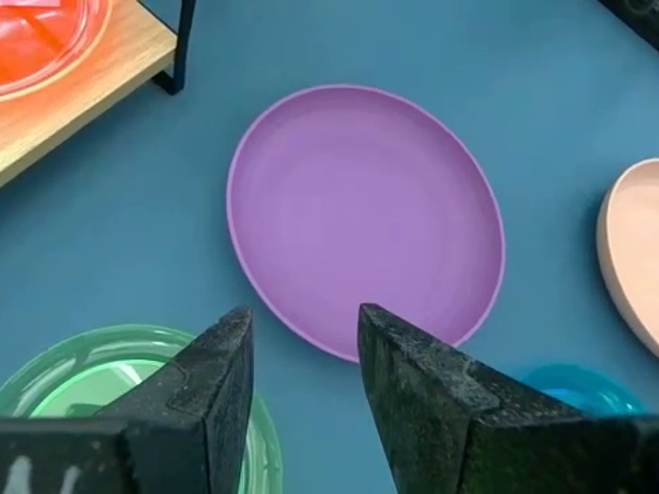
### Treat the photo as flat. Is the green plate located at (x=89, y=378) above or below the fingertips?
The green plate located at (x=89, y=378) appears below the fingertips in the photo.

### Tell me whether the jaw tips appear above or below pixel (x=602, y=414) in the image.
In the image, the jaw tips are above pixel (x=602, y=414).

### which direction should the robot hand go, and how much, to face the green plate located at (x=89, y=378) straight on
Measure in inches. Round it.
Jog 4 in to the left and 3 in down.

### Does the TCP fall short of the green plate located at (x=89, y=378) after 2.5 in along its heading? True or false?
true

